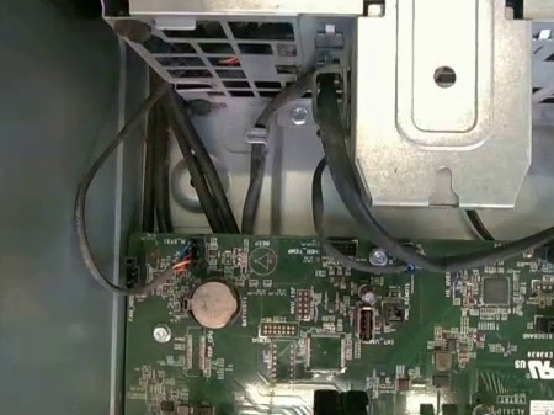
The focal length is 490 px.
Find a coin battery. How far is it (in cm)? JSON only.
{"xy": [214, 303], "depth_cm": 20.9}
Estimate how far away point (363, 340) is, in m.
0.211
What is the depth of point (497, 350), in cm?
21.2
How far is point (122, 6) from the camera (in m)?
0.141
